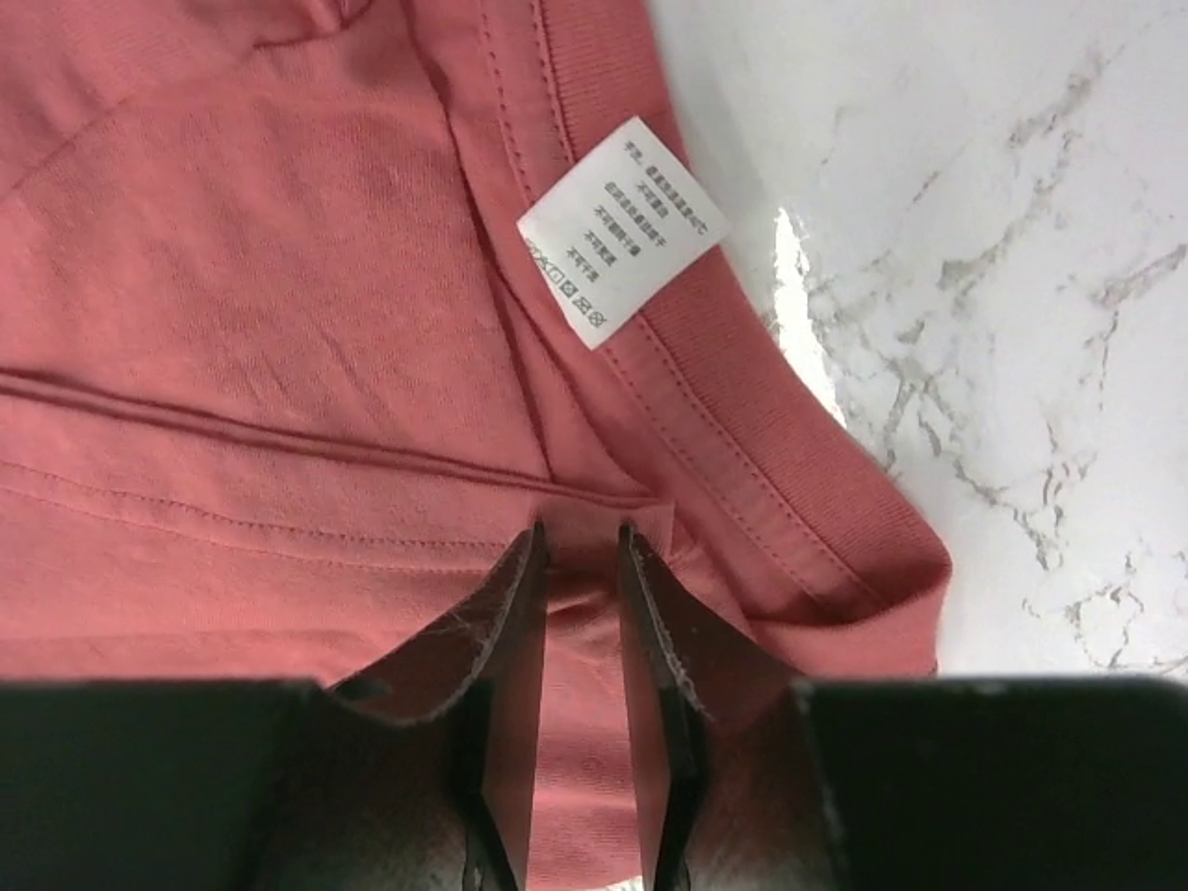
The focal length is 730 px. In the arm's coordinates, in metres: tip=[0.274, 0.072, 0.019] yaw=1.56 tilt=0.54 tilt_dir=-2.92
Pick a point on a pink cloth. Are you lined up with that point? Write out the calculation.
Pink cloth: pixel (299, 385)
Going straight down, the gripper lands at: (582, 544)
Gap right in the image ≈ -0.056 m
Gap up in the image ≈ 0.033 m
Image right, in the arm's axes = (cos(yaw), sin(yaw)) = (cos(1.56), sin(1.56)) = (0.011, 1.000)
Image up, in the arm's axes = (-sin(yaw), cos(yaw)) = (-1.000, 0.011)
Move = gap right × image right + gap up × image up = -0.056 × (0.011, 1.000) + 0.033 × (-1.000, 0.011) = (-0.034, -0.056) m
Target = tip + move = (0.274, 0.072) + (-0.034, -0.056) = (0.240, 0.016) m
Length of the move = √((-0.034)² + (-0.056)²) = 0.066 m
Lined up (within 0.02 m)? 0.066 ≥ 0.02, so no
